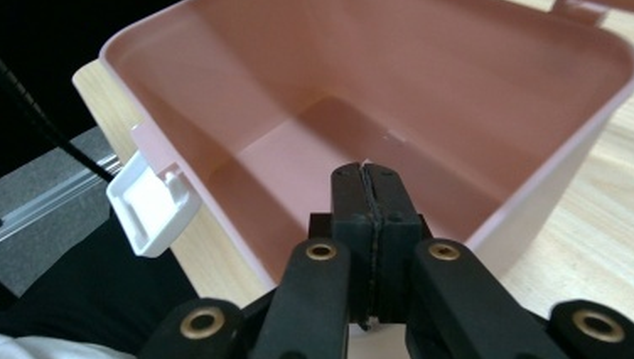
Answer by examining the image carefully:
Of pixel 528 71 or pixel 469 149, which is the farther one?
pixel 469 149

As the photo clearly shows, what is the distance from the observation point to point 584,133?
110 mm

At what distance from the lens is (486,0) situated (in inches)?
6.62

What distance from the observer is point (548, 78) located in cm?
16.2

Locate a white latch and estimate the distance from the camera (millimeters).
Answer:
(145, 203), 156 millimeters

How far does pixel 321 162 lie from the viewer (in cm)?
28.8

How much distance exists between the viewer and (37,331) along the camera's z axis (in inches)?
12.55

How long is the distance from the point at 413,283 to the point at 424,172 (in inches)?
7.94

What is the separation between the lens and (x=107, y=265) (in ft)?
1.168

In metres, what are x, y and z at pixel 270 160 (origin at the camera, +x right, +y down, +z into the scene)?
(-0.037, -0.015, 0.298)

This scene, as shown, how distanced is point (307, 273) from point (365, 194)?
3.2cm

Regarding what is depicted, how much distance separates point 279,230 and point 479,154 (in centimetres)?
14.4

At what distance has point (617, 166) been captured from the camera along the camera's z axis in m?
0.241

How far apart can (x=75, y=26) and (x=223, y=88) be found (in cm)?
86.3

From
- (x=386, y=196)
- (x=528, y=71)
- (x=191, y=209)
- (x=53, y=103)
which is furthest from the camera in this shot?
(x=53, y=103)

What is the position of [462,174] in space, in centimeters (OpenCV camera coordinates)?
(10.3, -0.4, 25.4)

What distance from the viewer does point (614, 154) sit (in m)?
0.247

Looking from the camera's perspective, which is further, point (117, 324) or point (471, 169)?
point (117, 324)
